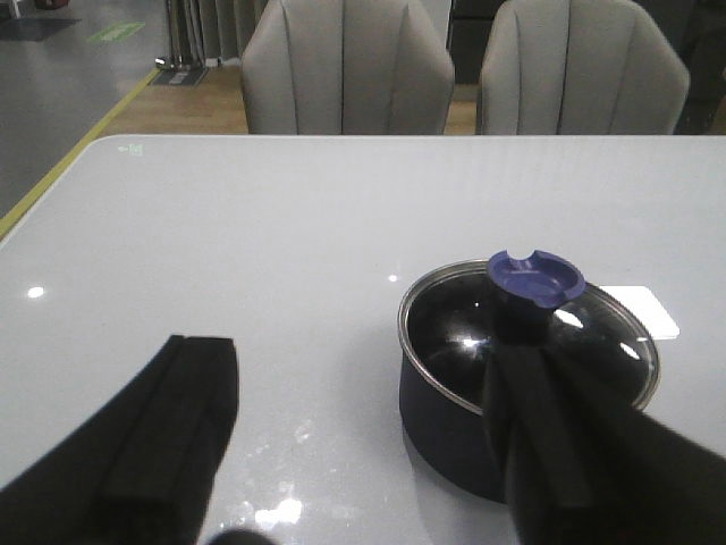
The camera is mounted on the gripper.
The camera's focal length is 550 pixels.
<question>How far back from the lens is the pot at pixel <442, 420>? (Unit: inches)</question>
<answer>approx. 13.9 inches</answer>
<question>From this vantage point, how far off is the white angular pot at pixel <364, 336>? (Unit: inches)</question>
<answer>I can't tell, because I don't see any white angular pot.</answer>
